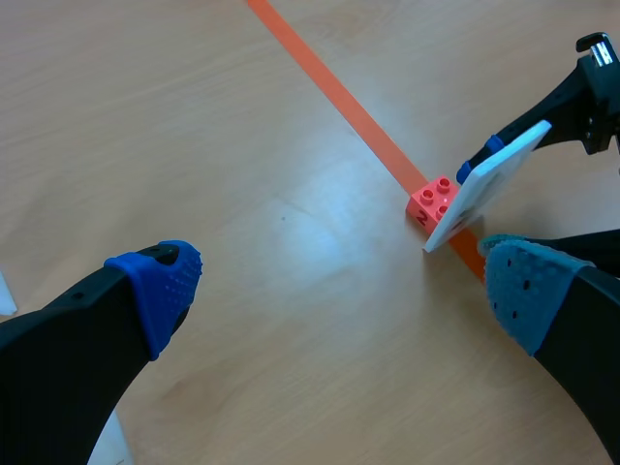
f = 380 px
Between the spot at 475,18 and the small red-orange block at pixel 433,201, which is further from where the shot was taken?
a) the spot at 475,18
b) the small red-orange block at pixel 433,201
a

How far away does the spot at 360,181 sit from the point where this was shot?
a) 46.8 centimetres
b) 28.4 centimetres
b

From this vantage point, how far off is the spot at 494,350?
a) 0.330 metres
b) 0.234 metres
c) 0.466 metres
b

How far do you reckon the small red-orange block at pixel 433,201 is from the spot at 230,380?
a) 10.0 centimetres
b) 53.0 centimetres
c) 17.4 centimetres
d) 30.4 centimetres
c

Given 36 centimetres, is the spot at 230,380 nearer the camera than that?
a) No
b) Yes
b

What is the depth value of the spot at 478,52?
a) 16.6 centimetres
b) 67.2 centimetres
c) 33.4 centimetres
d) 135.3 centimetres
c

